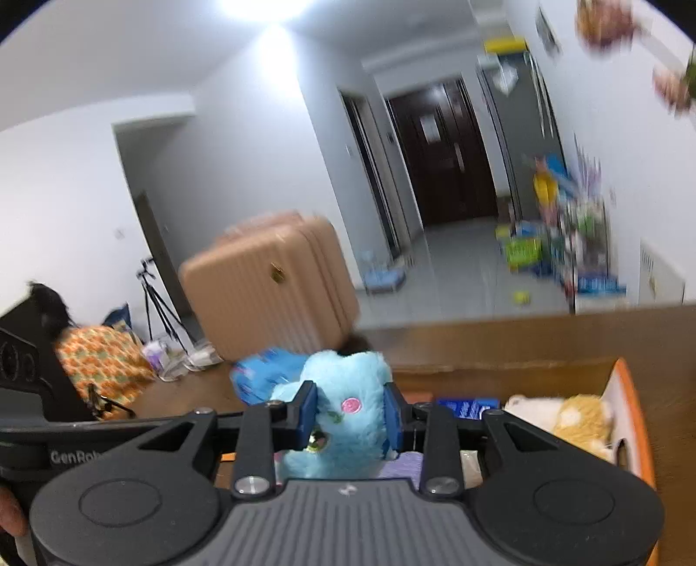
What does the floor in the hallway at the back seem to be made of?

Shiny tiles

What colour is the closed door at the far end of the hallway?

The door is dark brown.

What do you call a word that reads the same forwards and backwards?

A word that reads the same both ways is called a palindrome.

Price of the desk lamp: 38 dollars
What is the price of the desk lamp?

38 dollars

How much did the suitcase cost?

Can't tell from the photo

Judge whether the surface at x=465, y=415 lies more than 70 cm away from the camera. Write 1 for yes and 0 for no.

0

